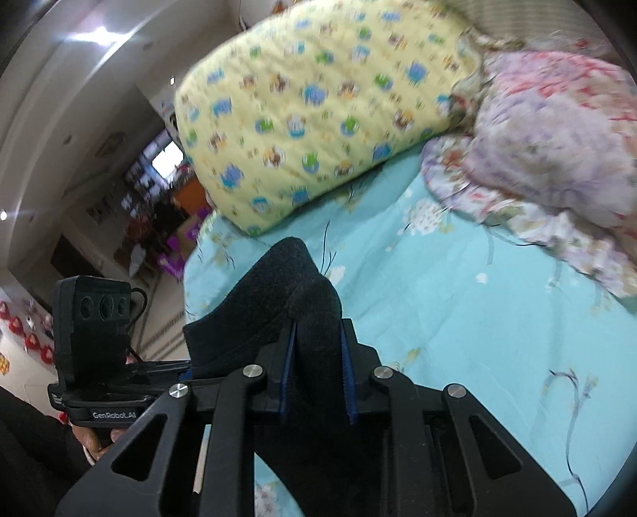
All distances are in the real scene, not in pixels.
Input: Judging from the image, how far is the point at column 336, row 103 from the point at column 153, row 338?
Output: Around 2.95 m, point to point.
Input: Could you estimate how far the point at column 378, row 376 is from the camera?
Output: Looks like 0.08 m.
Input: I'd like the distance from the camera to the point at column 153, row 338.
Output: About 2.27 m.
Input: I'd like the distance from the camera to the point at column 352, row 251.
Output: Looks like 0.31 m.
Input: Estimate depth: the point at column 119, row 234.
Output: Depth: 3.06 m.
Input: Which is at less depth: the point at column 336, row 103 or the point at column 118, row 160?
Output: The point at column 336, row 103.
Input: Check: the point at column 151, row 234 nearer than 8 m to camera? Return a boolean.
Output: True
